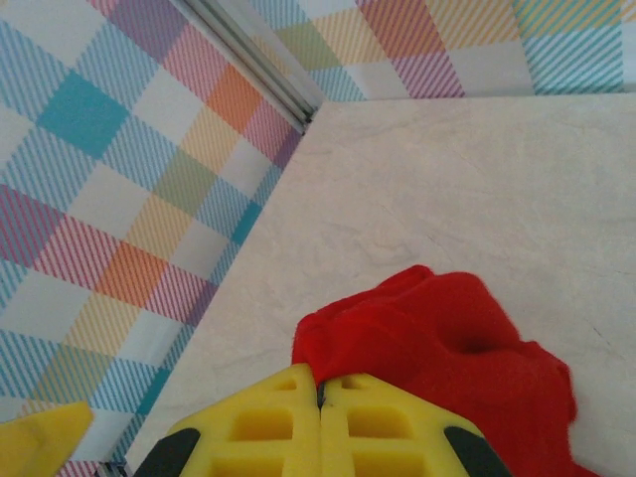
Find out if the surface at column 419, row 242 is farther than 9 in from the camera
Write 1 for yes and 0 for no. 1
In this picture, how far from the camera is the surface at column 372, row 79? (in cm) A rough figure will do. 60 cm
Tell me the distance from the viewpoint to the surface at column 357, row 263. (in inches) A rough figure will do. 20 in
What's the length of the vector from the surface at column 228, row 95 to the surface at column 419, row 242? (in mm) 428 mm
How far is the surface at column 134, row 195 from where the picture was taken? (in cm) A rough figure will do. 60 cm
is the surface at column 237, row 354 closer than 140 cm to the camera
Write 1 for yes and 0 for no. 1
